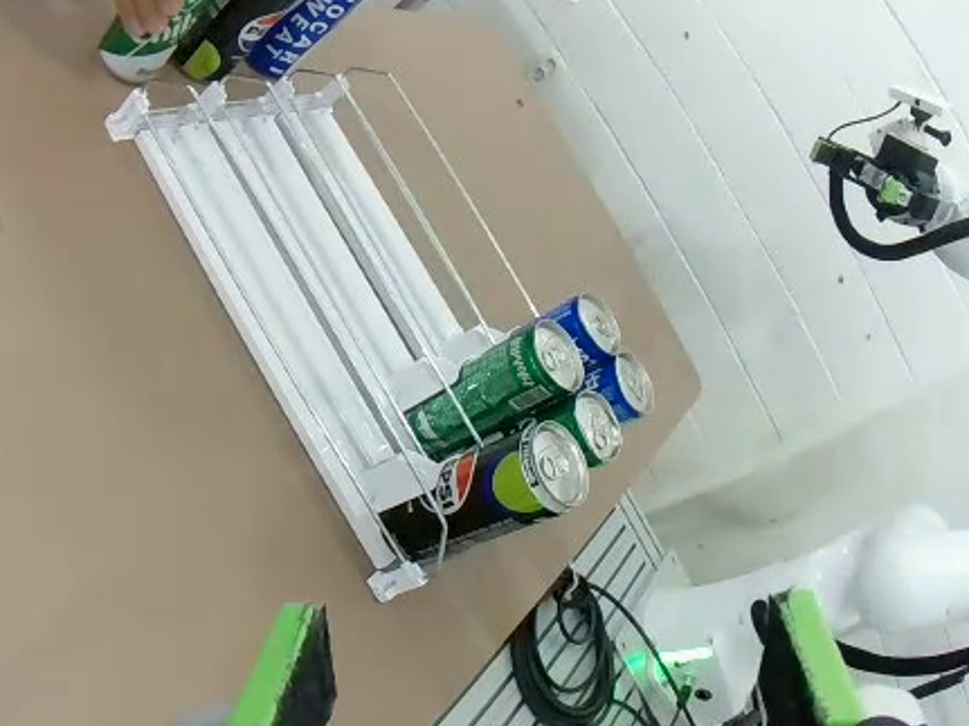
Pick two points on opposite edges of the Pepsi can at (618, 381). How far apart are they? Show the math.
True span ~ 4.8 cm
Edge pixels: (602, 365), (647, 410)
Span in the image = sqrt((647 - 602)**2 + (410 - 365)**2) = 64 px
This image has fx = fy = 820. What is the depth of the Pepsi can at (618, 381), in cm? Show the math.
Depth = focal length * true span / span in the image = 820 * 4.8 / 64 = 61.5 cm
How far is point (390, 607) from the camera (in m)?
0.525
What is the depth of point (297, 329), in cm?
55.7
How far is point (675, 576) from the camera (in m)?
1.080
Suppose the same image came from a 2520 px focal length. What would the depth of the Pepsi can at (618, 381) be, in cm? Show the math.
Depth = focal length * true span / span in the image = 2520 * 4.8 / 64 = 189.0 cm
